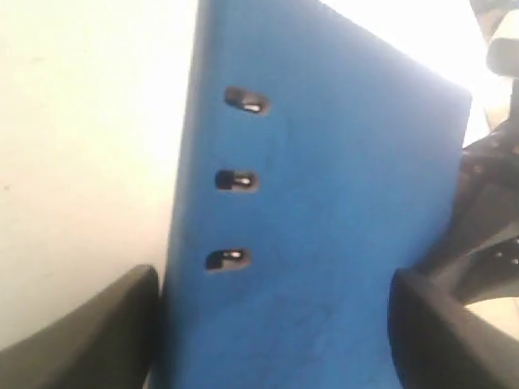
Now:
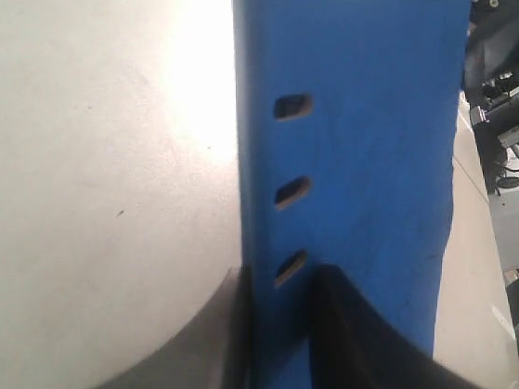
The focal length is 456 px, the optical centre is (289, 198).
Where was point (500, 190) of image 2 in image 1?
out of view
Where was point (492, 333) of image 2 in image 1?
out of view
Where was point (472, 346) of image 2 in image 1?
out of view
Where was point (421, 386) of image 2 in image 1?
on the gripper
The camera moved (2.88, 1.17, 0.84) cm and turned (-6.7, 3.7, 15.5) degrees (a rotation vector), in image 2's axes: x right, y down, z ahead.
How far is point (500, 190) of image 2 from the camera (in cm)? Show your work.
In image 1: out of view, so can't triangulate
Estimated depth ≈ 112.2 cm
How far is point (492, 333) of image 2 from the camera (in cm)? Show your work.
In image 1: out of view, so can't triangulate
Estimated depth ≈ 45.1 cm
